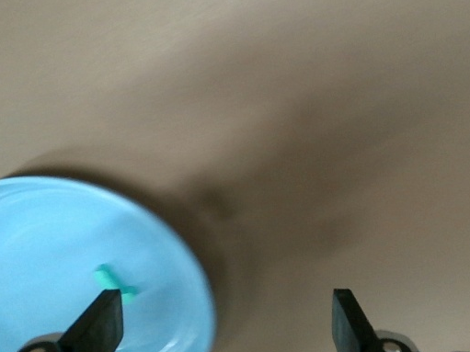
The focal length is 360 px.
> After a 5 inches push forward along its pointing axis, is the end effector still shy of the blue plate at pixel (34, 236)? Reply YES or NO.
NO
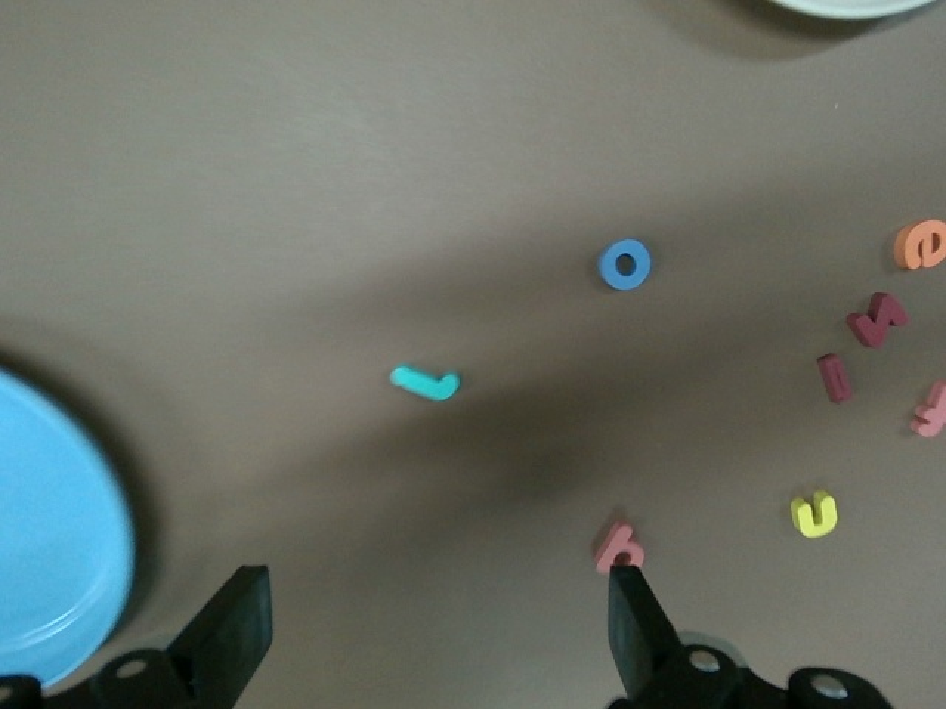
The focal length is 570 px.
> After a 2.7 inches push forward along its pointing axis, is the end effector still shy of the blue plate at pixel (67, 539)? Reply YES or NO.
YES
